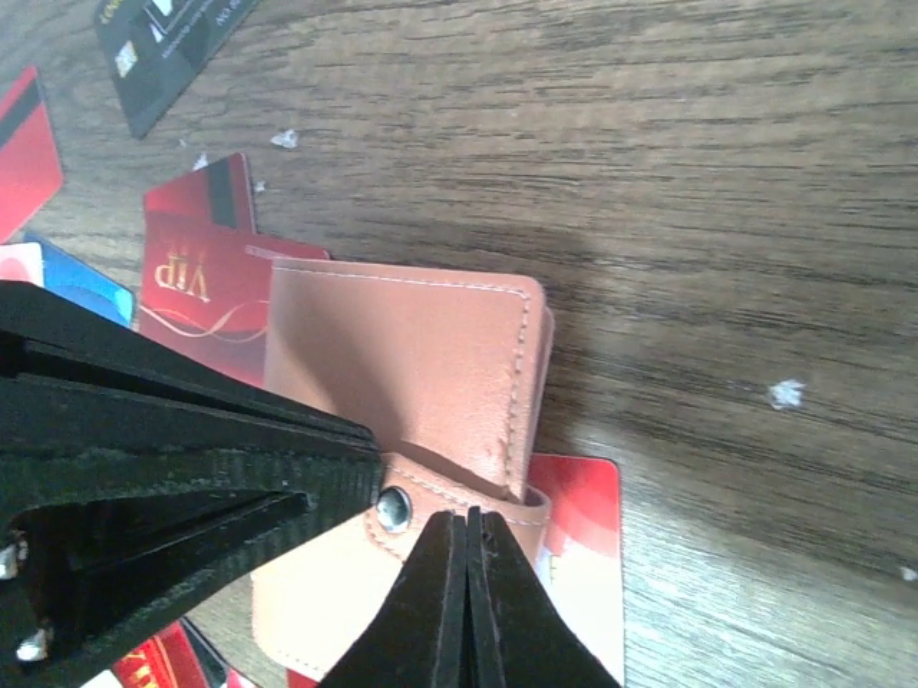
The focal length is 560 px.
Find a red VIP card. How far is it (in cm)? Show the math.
Location: (30, 164)
Edges: (31, 68), (31, 217)
Span in pixels = 217 - 68 = 149 px
True span ~ 6.1 cm
Distance from the camera = focal length * true span / span in pixels = 560 * 6.1 / 149 = 22.9 cm
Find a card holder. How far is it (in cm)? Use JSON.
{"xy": [428, 357], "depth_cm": 11.9}
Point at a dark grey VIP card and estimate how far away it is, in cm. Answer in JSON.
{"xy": [158, 43], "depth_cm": 18.6}
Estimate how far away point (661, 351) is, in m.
0.112
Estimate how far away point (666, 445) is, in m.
0.113
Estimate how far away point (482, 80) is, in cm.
12.8
